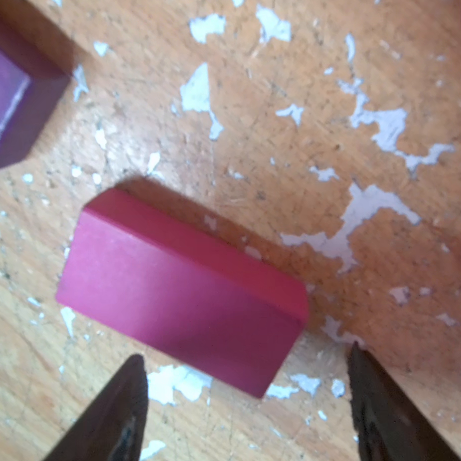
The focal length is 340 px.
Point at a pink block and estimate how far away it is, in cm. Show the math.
Pixel: (154, 279)
Opposite edges: (74, 238), (291, 347)
Apparent size = sqrt((291 - 74)**2 + (347 - 238)**2) = 243 px
True size ~ 6.0 cm
Distance = focal length * true size / apparent size = 340 * 6.0 / 243 = 8.4 cm
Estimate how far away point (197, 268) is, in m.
0.083
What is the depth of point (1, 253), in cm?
10.8
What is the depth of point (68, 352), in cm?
11.6
